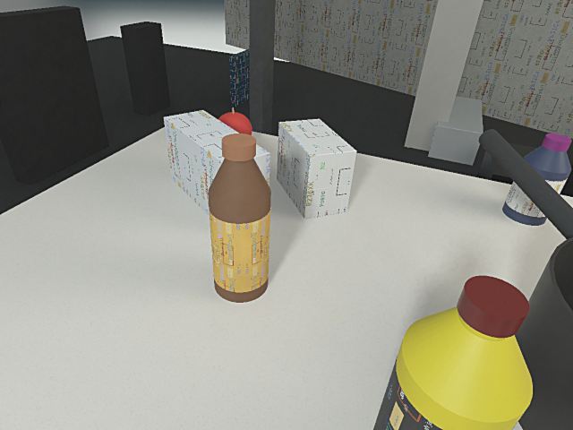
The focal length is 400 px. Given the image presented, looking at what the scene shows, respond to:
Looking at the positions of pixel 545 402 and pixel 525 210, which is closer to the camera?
pixel 545 402

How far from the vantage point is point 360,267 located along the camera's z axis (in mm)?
468

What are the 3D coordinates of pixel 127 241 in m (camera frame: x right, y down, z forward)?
(-0.195, 0.032, 0.486)

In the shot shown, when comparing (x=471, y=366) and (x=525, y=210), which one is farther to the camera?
(x=525, y=210)

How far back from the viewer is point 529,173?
0.406 m

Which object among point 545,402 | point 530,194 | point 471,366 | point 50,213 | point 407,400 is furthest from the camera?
point 50,213

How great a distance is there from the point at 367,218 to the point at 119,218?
13.29 inches

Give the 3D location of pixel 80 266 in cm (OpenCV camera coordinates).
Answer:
(-23.2, 5.8, 44.5)

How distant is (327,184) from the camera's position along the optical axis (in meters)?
0.525

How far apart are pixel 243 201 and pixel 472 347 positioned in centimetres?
21.3

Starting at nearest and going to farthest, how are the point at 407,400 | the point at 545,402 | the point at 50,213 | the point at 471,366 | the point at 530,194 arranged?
the point at 471,366
the point at 407,400
the point at 545,402
the point at 530,194
the point at 50,213

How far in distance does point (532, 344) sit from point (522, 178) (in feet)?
0.592

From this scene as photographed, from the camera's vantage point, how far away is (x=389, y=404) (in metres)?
0.245

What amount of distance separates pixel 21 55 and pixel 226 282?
7.305 feet

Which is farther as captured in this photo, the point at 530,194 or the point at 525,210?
the point at 525,210

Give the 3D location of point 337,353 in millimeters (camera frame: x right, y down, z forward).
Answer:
(47, 128, 366)

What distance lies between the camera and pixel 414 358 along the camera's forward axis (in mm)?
218

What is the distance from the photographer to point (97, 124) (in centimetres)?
256.2

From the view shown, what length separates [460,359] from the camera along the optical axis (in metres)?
0.199

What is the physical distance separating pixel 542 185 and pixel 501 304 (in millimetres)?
261

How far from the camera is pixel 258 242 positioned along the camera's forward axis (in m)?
0.376

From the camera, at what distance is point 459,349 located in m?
0.200

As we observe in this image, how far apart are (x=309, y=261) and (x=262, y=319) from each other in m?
0.105
